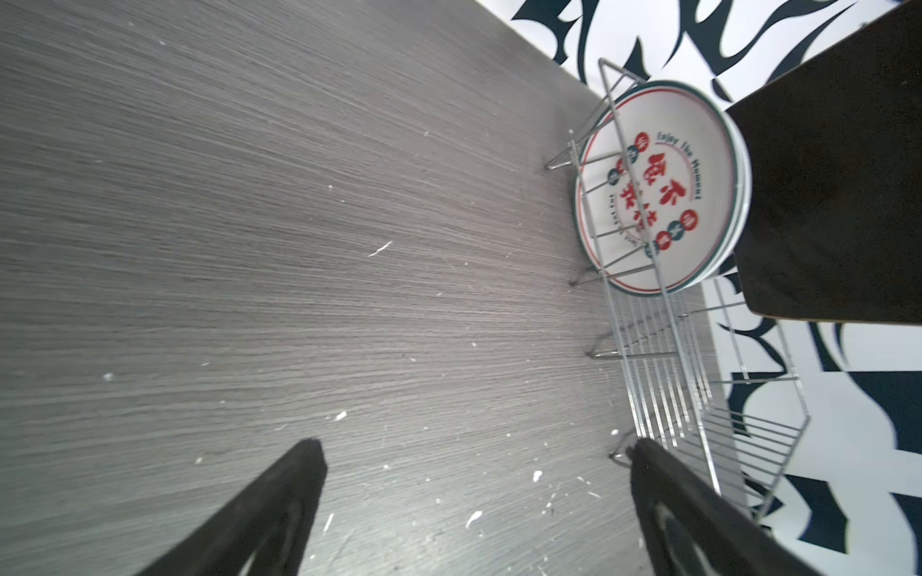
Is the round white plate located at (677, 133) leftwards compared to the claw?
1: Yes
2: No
2: No
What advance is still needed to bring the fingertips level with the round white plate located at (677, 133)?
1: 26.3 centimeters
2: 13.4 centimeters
1: 26.3 centimeters
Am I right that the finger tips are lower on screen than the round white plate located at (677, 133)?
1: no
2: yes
2: yes
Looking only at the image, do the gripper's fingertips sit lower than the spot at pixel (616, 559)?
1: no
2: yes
1: no
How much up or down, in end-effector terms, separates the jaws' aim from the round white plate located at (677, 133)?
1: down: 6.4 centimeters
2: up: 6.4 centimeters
2: up: 6.4 centimeters
